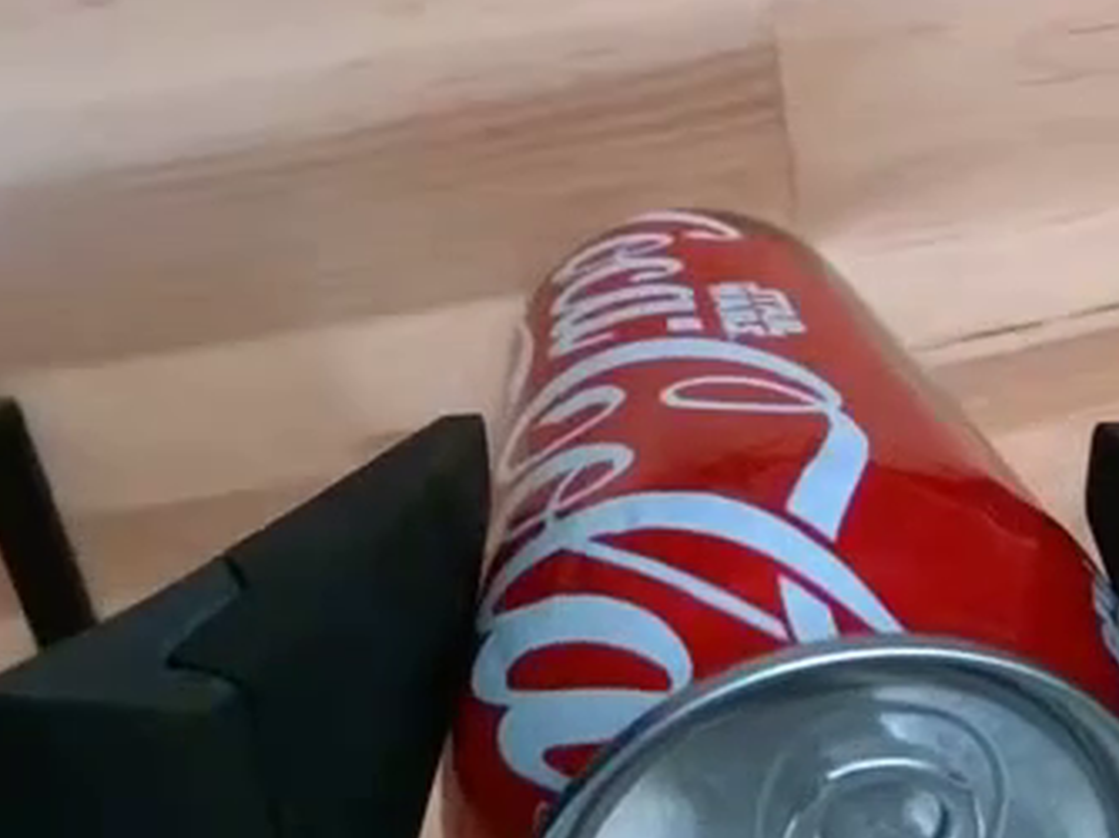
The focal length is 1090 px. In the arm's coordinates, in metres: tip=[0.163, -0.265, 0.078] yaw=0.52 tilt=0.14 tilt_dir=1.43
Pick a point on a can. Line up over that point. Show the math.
Can: at (809, 675)
Going straight down, the gripper lands at: (817, 460)
Offset right in the image ≈ -0.006 m
Offset up in the image ≈ -0.004 m
Image right, in the arm's axes = (cos(yaw), sin(yaw)) = (cos(0.52), sin(0.52)) = (0.868, 0.497)
Image up, in the arm's axes = (-sin(yaw), cos(yaw)) = (-0.497, 0.868)
Move = offset right × image right + offset up × image up = -0.006 × (0.868, 0.497) + (-0.004) × (-0.497, 0.868) = (-0.003, -0.006) m
Target = tip + move = (0.163, -0.265) + (-0.003, -0.006) = (0.160, -0.271) m
Distance to move = √((-0.003)² + (-0.006)²) = 0.007 m
Lined up already (within 0.02 m)? 0.007 < 0.02, so yes
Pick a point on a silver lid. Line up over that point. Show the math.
Silver lid: at (882, 755)
Going straight down, the gripper lands at: (817, 460)
Offset right in the image ≈ 0.000 m
Offset up in the image ≈ -0.012 m
Image right, in the arm's axes = (cos(yaw), sin(yaw)) = (cos(0.52), sin(0.52)) = (0.868, 0.497)
Image up, in the arm's axes = (-sin(yaw), cos(yaw)) = (-0.497, 0.868)
Move = offset right × image right + offset up × image up = 0.000 × (0.868, 0.497) + (-0.012) × (-0.497, 0.868) = (0.006, -0.010) m
Target = tip + move = (0.163, -0.265) + (0.006, -0.010) = (0.169, -0.275) m
Distance to move = √(0.006² + (-0.010)²) = 0.012 m
Lined up already (within 0.02 m)? 0.012 < 0.02, so yes
